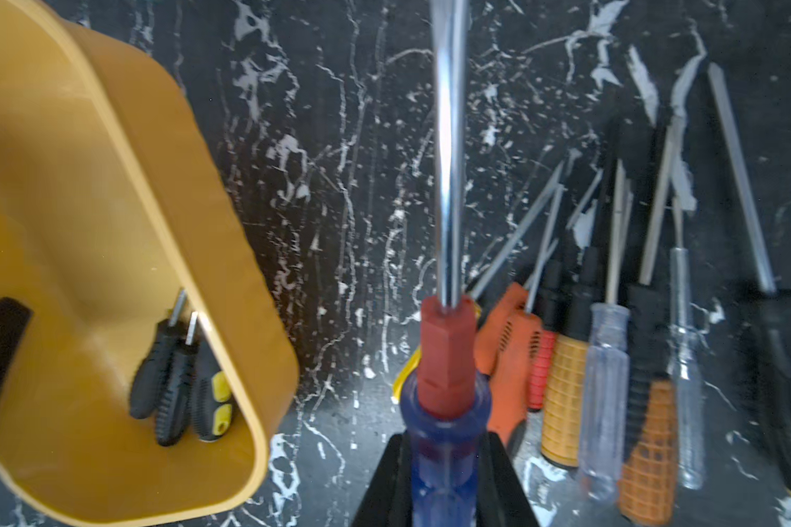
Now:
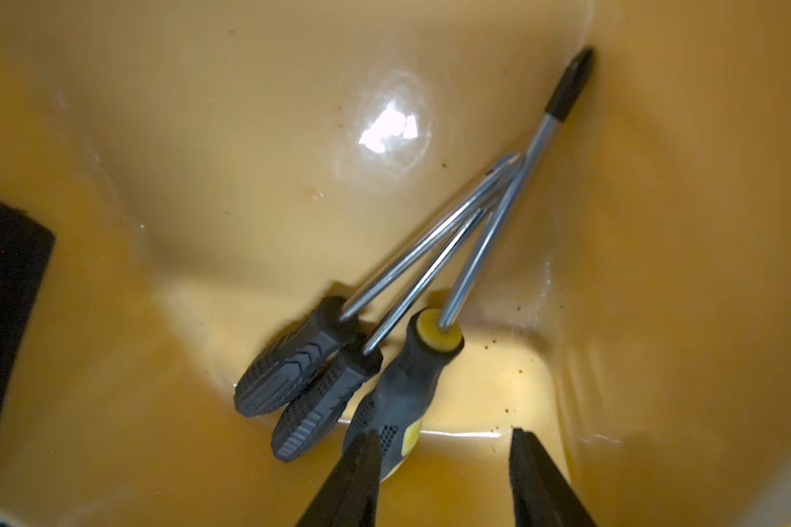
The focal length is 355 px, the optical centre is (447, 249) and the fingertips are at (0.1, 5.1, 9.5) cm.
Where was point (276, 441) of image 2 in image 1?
[155, 427]
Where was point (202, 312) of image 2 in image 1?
[106, 346]
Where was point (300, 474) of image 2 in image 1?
[178, 456]
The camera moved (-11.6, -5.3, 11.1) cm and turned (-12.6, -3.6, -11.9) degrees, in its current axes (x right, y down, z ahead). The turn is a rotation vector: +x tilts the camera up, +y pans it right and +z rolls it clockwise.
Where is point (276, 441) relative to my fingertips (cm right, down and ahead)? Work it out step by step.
In image 1: (155, 427)
Lens distortion: small
Without the rotation = (155, 427) rotated by (12.6, 3.6, 11.9) degrees = (187, 279)
Shift in y = 279 - 441 = -162 px
Pixels from centre = 279 - 249 = 30 px
Depth = (focal length × move down - pixels from centre × move ahead) / shift = (355 × (-5.3) - 30 × 11.1) / (-162) = (-1881.5 - 333) / (-162) = -2214.5 / (-162) = 13.7 cm
Right of the camera ≈ -6.6 cm
Down from the camera ≈ 7.0 cm
From the fingertips = (right, down, depth) - fingertips = (-6.6, 7.0, 13.7) - (0.1, 5.1, 9.5) = (-6.7, 1.9, 4.2) cm
If I closed now, would that point be between the fingertips? no
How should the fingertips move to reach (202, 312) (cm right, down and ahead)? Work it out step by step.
In image 1: (106, 346)
Lens distortion: small, but non-square pixels can throw off triangulation
Estimated depth ≈ 13.1 cm
Right of the camera = (x - centre x) × depth / focal length = (202 - 447) × 13.1 / 355 = -9.0 cm
Down from the camera = (y - centre y) × depth / focal length = (312 - 249) × 13.1 / 355 = 2.3 cm
From the fingertips = (right, down, depth) - fingertips = (-9.0, 2.3, 13.1) - (0.1, 5.1, 9.5) = (-9.1, -2.8, 3.6) cm
If I closed now, would that point be between the fingertips? no
